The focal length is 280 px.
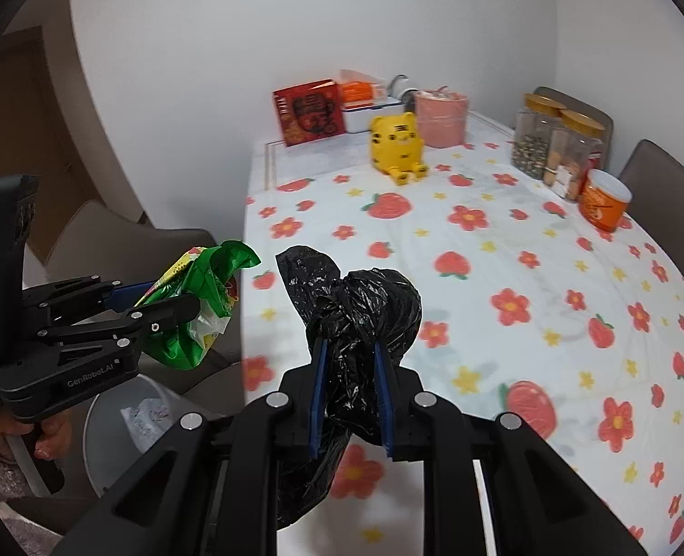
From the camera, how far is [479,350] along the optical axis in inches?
10.85

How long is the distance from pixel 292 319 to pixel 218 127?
0.713 m

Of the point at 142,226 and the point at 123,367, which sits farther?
the point at 142,226

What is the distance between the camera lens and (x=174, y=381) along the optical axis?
55.4cm

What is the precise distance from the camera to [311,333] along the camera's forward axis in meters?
0.131

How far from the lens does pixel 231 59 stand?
579mm

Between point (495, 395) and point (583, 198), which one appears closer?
point (495, 395)

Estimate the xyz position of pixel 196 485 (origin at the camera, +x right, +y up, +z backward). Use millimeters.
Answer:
(-37, -52, -49)

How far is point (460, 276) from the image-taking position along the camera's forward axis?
0.345 meters

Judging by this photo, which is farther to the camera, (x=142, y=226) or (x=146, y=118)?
(x=142, y=226)

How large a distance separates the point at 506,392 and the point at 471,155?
0.539 metres

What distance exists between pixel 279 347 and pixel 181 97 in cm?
79.5

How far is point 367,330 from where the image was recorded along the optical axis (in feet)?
0.409

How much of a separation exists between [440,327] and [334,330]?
21.3cm

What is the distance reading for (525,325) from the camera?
28.0cm

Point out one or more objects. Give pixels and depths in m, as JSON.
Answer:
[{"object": "knotted black bag", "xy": [364, 312], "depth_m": 0.129}]

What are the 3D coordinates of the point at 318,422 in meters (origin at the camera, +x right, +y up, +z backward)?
(-0.007, -0.042, -0.075)

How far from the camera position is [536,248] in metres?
0.354
